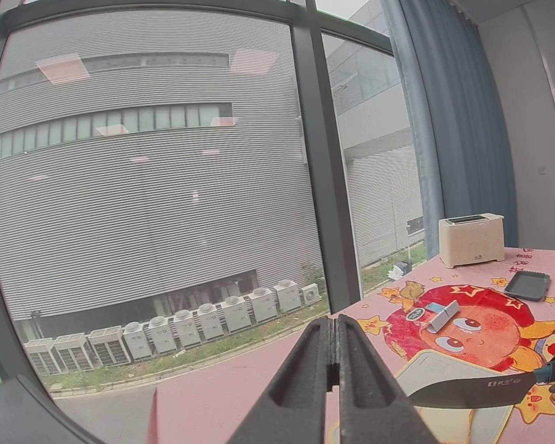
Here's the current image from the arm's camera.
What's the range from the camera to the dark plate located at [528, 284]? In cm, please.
Depth: 38.0cm.

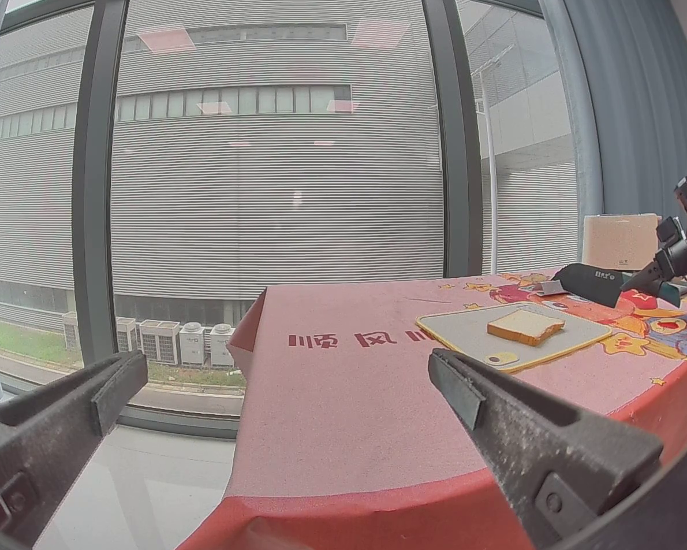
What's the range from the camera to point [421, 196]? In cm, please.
Depth: 120.9cm.

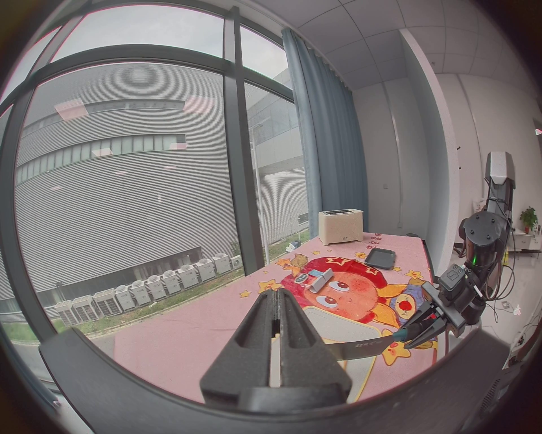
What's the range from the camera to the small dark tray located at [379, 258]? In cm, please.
Depth: 51.5cm.

